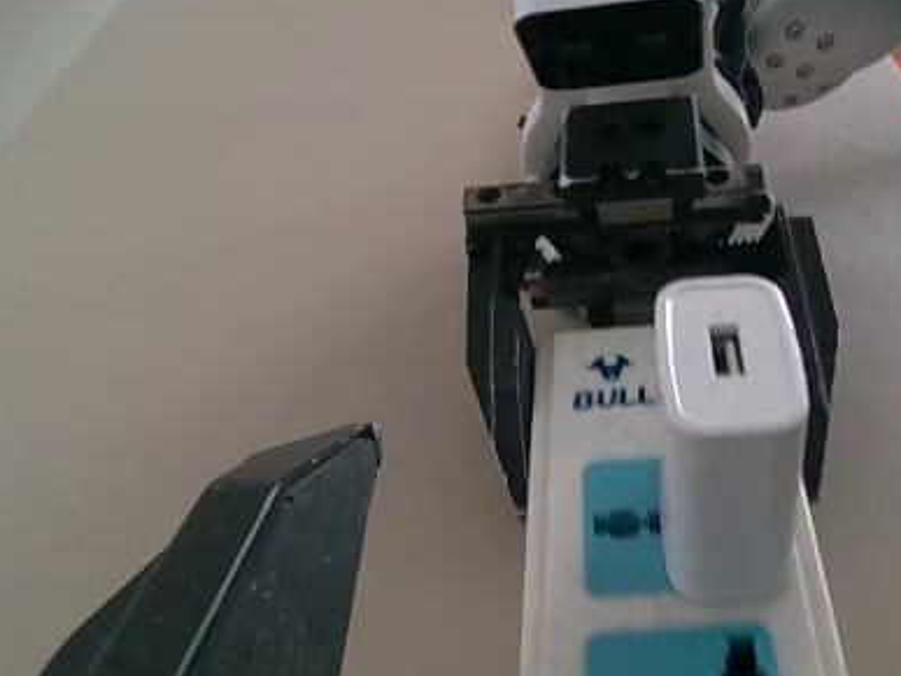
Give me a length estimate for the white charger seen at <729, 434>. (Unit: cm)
5.4
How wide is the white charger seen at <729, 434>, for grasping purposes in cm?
2.0
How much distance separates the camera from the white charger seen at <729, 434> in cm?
13.3
